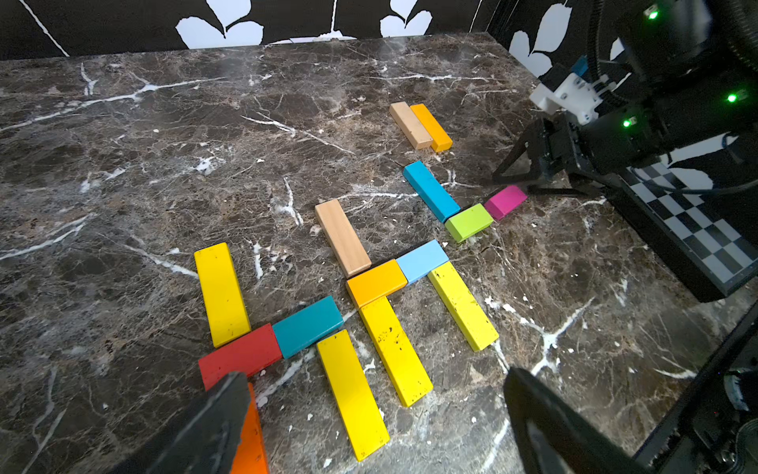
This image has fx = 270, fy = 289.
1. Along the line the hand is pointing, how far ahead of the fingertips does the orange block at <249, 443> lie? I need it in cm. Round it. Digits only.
5
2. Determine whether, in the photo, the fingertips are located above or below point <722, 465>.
Above.
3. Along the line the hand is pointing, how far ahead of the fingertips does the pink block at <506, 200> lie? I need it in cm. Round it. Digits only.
28
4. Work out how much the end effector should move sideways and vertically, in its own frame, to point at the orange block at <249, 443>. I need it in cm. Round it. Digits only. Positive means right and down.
[-9, 14]
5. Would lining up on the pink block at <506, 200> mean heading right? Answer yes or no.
Yes.
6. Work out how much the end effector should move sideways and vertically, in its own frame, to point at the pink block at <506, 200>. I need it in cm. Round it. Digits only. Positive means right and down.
[19, 4]
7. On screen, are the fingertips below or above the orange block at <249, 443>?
Above.
